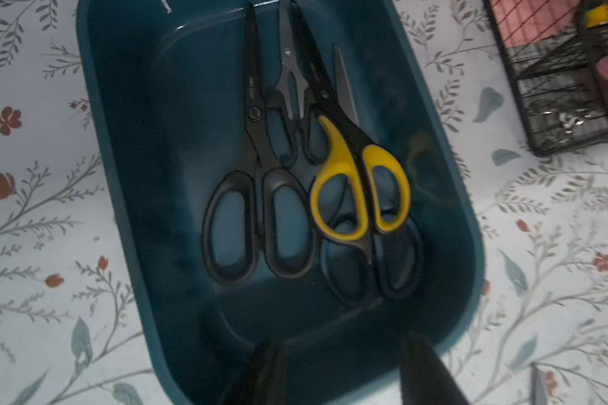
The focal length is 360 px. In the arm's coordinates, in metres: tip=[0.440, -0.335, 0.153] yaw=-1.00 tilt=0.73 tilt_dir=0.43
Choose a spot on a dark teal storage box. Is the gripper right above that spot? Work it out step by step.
Dark teal storage box: pixel (94, 58)
Going straight down, the gripper lands at: (311, 296)
Error right in the picture ≈ -0.113 m
Error up in the picture ≈ 0.113 m
Picture right, in the arm's axes = (cos(yaw), sin(yaw)) = (cos(-1.00), sin(-1.00)) = (0.540, -0.841)
Picture up, in the arm's axes = (-sin(yaw), cos(yaw)) = (0.841, 0.540)
Move = error right * picture right + error up * picture up = -0.113 * (0.540, -0.841) + 0.113 * (0.841, 0.540) = (0.034, 0.156) m
Target = tip + move = (0.440, -0.335) + (0.034, 0.156) = (0.474, -0.179) m
Length of the move = sqrt(0.034^2 + 0.156^2) = 0.160 m
Lined up (within 0.02 m)? 0.160 >= 0.02, so no
